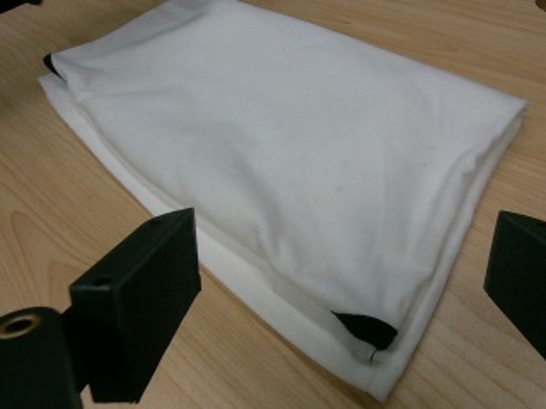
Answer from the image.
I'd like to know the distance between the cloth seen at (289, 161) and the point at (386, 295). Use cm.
about 10.1 cm
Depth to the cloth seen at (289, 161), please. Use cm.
about 21.8 cm
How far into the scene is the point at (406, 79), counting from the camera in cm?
about 22.5 cm
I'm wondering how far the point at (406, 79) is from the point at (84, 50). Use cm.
about 28.4 cm
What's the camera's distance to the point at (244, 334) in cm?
about 16.2 cm
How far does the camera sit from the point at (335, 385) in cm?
about 14.1 cm
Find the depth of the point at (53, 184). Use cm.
about 25.5 cm
